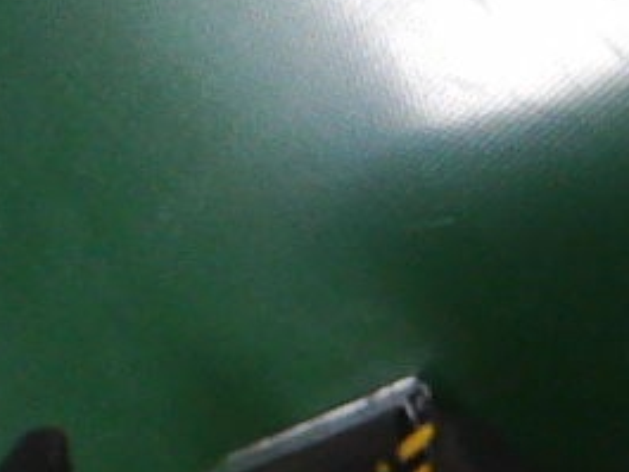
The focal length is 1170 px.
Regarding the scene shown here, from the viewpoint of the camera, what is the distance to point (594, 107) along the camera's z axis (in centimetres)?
16.3

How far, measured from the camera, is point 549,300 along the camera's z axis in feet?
0.54

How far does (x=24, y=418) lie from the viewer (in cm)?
18.0

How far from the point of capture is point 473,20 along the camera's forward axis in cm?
16.5

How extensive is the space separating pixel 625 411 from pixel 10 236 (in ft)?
0.31

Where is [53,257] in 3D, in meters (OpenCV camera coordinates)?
(-0.040, 0.003, 0.178)

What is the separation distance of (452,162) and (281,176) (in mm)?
25

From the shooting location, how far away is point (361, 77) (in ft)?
0.55

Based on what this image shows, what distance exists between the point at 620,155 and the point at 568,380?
3.2 centimetres

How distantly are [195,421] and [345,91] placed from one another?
54 millimetres

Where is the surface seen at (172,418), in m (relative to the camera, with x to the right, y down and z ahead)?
(-0.021, 0.027, 0.175)

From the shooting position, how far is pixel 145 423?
0.578 ft

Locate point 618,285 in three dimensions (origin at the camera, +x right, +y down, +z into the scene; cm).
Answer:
(4.1, 0.7, 16.3)

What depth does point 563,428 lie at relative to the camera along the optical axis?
0.17 m

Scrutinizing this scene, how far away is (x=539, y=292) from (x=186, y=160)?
55mm

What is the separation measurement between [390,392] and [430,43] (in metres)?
0.05

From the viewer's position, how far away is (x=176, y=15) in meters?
0.17

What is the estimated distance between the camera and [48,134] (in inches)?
6.99
